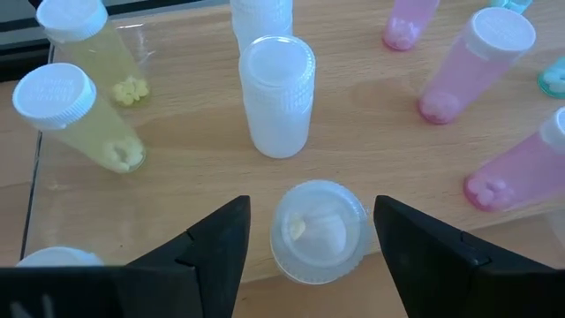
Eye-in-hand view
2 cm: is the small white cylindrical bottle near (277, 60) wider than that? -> yes
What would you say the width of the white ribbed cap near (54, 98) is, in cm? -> 2.7
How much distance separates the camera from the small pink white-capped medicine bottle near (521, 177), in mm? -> 127
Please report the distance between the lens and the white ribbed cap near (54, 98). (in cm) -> 10.8
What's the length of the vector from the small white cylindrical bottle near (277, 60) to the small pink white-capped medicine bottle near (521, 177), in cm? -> 12.0
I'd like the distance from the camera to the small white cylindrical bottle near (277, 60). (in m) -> 0.115
